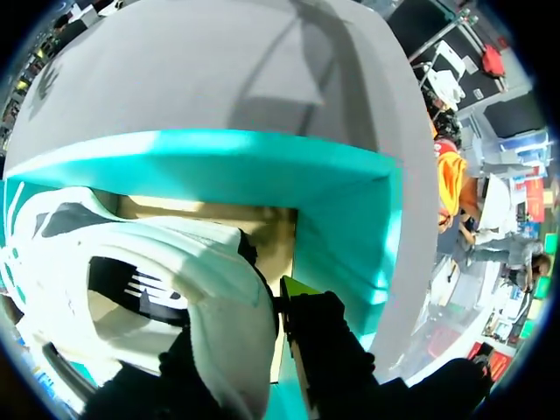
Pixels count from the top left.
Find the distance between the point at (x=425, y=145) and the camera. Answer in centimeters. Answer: approximately 23.7 cm
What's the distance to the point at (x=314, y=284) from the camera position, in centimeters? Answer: approximately 13.0 cm
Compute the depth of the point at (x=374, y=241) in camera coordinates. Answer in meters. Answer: approximately 0.069 m
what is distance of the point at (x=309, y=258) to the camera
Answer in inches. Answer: approximately 5.8 in
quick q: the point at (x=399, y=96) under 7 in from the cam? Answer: no
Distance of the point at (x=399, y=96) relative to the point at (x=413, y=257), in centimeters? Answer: approximately 28.1 cm
